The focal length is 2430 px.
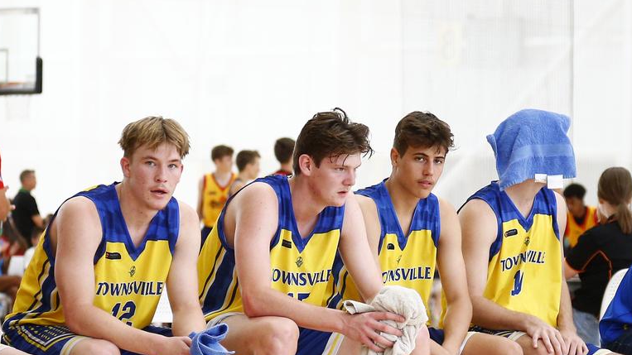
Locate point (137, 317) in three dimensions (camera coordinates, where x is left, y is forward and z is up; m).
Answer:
(0.53, 7.26, -0.42)

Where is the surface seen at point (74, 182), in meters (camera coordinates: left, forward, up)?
(2.61, 26.22, -0.05)

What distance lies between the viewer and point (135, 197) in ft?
23.2

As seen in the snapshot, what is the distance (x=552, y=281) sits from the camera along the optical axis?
8.42m

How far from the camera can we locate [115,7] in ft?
84.5

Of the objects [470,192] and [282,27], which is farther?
[282,27]

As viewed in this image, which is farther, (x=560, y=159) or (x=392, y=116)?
(x=392, y=116)

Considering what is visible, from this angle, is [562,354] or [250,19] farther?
[250,19]

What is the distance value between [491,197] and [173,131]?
165cm

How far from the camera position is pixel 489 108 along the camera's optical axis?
60.9 feet

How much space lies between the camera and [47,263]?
723cm

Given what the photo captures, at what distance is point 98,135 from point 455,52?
25.6 ft

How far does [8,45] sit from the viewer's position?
23.3 m

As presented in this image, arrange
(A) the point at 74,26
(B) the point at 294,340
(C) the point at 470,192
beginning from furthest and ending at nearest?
(A) the point at 74,26
(C) the point at 470,192
(B) the point at 294,340

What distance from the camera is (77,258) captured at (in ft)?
22.2

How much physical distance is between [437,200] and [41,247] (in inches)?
57.5

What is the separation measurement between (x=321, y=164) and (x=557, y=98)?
10796 millimetres

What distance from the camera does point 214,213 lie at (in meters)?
20.6

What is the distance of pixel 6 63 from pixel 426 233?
15.6 meters

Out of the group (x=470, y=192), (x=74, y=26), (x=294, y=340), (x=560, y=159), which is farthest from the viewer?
(x=74, y=26)

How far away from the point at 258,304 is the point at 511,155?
160cm

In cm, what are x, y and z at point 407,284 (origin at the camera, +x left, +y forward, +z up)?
(-30, 803, -35)

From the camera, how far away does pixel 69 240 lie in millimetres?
6803
